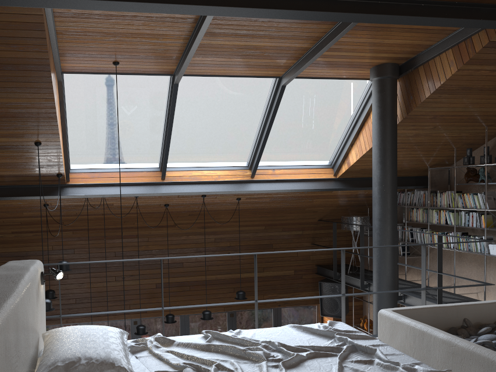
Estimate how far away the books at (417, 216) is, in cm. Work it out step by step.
Edge pixels: (409, 215), (427, 215)
Actual span ≈ 29.3 cm
Span in pixels = 427 - 409 = 18 px
Focal length ≈ 520 px
Depth = focal length · actual span / span in pixels = 520 · 29.3 / 18 = 846.4 cm
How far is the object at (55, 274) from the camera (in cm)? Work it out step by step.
Edge pixels: (41, 277), (63, 273)
Actual span ≈ 13.8 cm
Span in pixels = √((63 - 41)² + (277 - 273)²) = 22 px
Depth = focal length · actual span / span in pixels = 520 · 13.8 / 22 = 326.2 cm
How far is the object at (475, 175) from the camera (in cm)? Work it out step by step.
Edge pixels: (464, 176), (490, 175)
Actual span ≈ 35.0 cm
Span in pixels = √((490 - 464)² + (176 - 175)²) = 26 px
Depth = focal length · actual span / span in pixels = 520 · 35.0 / 26 = 700.0 cm
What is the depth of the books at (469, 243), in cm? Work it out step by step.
Edge pixels: (459, 243), (482, 243)
Actual span ≈ 31.1 cm
Span in pixels = 482 - 459 = 23 px
Depth = focal length · actual span / span in pixels = 520 · 31.1 / 23 = 703.1 cm
